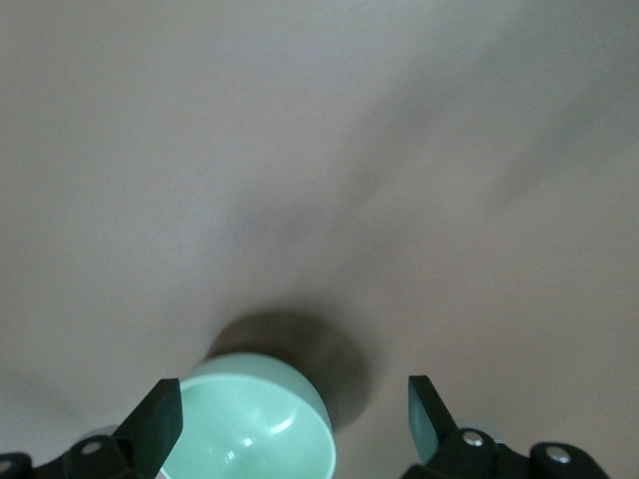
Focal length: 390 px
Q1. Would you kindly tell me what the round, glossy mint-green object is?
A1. It looks like a bowl or a cup, partly cut off by the bottom of the photo.

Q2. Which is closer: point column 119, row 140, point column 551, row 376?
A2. Point column 119, row 140

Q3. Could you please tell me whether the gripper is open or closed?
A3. The gripper is open, with a wide gap between its two fingers.

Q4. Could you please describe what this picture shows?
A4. Two black gripper fingers reach in from the bottom corners of the view, with a shiny mint-green bowl or cup near the left finger, in front of a plain, pale grey surface marked by soft shadows.

